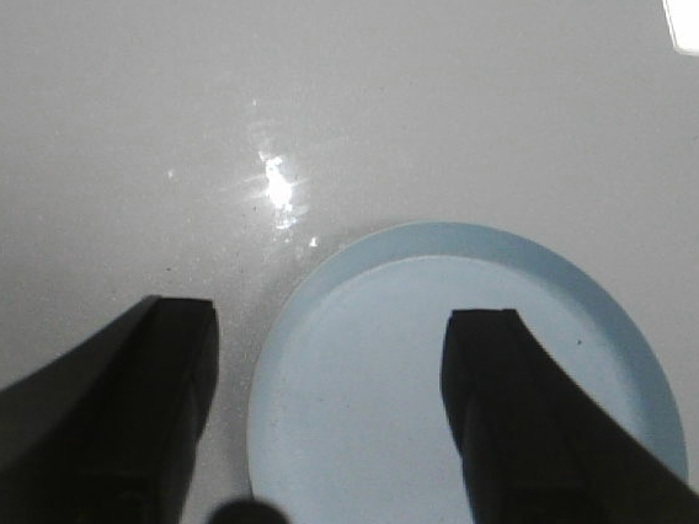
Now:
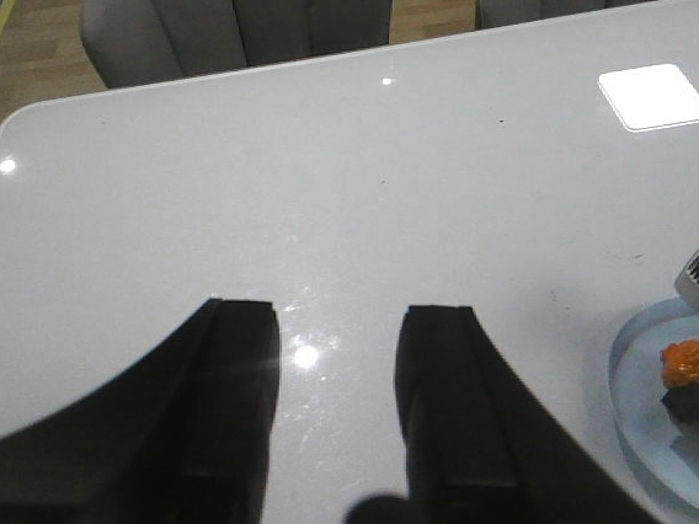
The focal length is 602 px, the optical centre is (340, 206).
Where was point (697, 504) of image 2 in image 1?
out of view
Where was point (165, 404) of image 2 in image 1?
on the gripper
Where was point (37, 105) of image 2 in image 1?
out of view
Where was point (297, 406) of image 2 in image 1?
[325, 222]
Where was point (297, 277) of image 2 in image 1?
[360, 31]
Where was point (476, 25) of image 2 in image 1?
out of view
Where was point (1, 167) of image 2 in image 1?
out of view
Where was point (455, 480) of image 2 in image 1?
on the gripper
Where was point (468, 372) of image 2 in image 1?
on the gripper
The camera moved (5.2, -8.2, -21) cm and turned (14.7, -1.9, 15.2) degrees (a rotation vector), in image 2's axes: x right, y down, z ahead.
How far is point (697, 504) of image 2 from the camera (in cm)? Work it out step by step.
Same point in image 1: out of view, so can't triangulate
Estimated depth: about 42.1 cm
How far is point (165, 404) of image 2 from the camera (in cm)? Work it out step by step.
Same point in image 1: it moves with the camera, so can't triangulate
Estimated depth: about 7.9 cm
